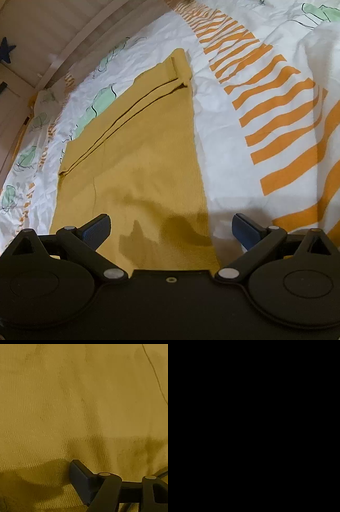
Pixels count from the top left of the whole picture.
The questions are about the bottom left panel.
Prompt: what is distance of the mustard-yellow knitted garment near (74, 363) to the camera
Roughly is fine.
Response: 201 mm

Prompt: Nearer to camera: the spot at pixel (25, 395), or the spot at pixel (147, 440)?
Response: The spot at pixel (25, 395)

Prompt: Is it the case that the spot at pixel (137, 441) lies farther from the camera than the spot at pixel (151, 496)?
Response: Yes

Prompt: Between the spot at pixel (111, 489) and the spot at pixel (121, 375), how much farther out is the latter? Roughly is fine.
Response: 133 mm

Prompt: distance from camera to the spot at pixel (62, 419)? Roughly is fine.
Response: 172 mm

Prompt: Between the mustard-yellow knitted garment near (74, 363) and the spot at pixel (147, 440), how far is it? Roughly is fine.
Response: 106 mm

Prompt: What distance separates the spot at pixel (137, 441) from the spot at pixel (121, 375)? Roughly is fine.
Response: 74 mm

